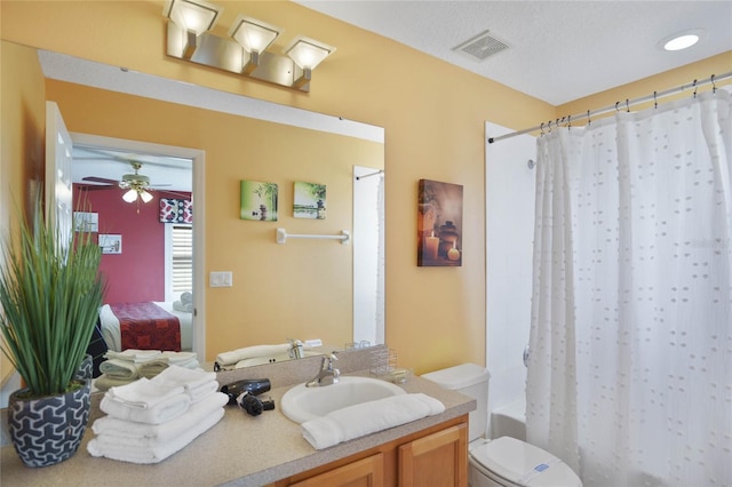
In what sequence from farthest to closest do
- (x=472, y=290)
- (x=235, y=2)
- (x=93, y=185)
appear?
(x=472, y=290) → (x=235, y=2) → (x=93, y=185)

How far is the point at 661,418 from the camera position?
5.84 ft

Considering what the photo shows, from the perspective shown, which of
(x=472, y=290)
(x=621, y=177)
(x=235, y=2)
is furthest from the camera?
(x=472, y=290)

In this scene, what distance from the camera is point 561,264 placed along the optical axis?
6.88 feet

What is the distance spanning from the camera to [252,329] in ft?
5.40

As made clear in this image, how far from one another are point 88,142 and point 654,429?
2549mm

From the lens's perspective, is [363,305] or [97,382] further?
[363,305]

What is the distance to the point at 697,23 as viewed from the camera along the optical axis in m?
1.92

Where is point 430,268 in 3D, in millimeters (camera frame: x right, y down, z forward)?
(360, 137, 2232)

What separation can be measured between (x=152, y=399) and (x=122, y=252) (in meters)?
0.53

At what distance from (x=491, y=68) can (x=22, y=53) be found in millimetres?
2193

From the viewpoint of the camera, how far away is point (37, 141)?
1.23m

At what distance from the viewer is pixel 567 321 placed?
80.8 inches

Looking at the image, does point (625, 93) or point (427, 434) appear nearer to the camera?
point (427, 434)

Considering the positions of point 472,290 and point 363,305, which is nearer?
point 363,305

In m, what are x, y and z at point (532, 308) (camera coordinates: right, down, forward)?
(0.93, 0.36, 2.24)

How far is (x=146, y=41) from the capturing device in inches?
56.2

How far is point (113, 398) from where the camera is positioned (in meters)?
1.10

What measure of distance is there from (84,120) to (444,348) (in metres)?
1.96

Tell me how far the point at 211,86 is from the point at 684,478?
254 centimetres

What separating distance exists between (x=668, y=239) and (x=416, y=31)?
1514 mm

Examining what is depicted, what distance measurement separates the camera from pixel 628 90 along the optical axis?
2588 mm

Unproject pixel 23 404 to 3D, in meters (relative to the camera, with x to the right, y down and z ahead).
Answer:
(-0.83, 0.39, 0.97)
